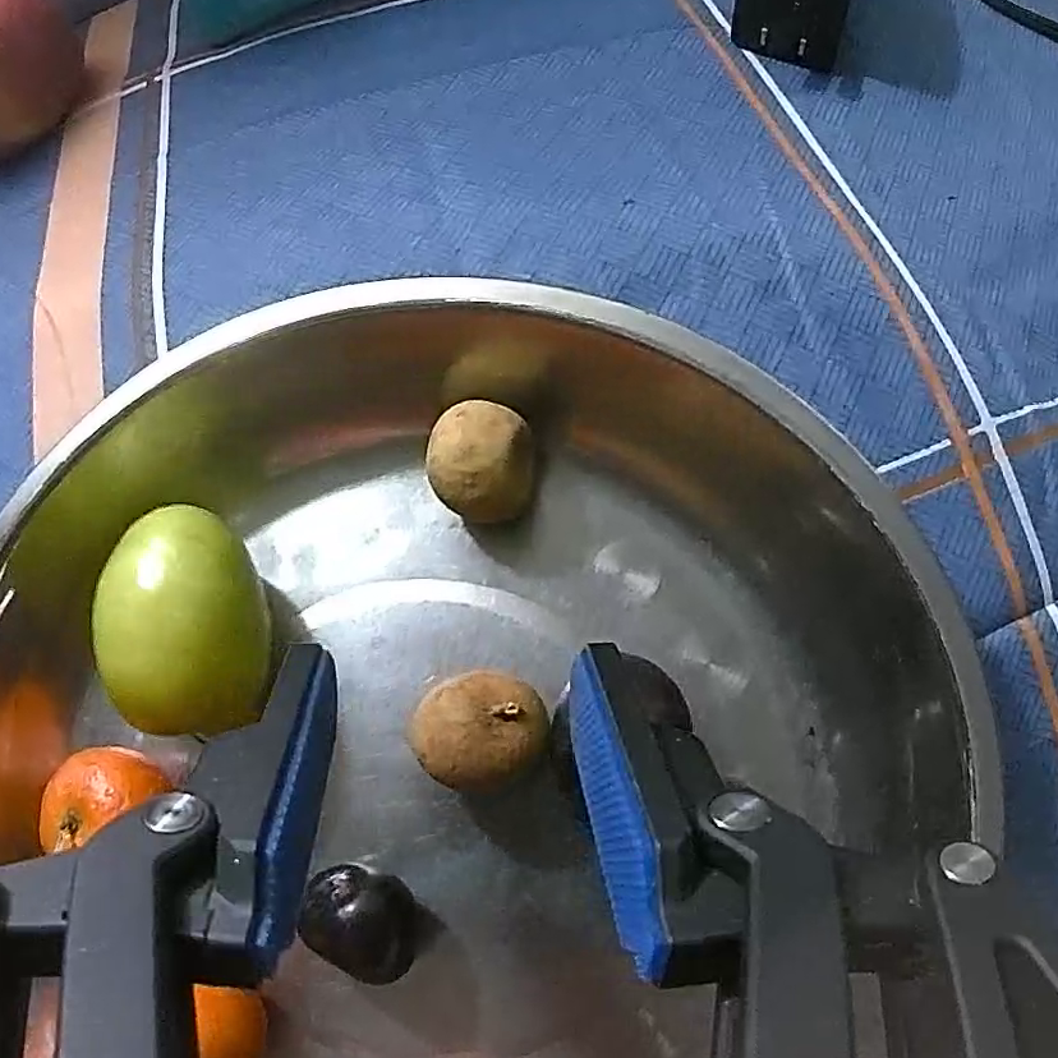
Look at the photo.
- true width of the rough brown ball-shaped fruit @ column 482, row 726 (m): 0.026
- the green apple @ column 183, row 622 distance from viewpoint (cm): 15.1
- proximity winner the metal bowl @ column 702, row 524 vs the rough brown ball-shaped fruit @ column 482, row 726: rough brown ball-shaped fruit
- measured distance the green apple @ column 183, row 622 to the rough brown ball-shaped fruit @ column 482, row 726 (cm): 6.3
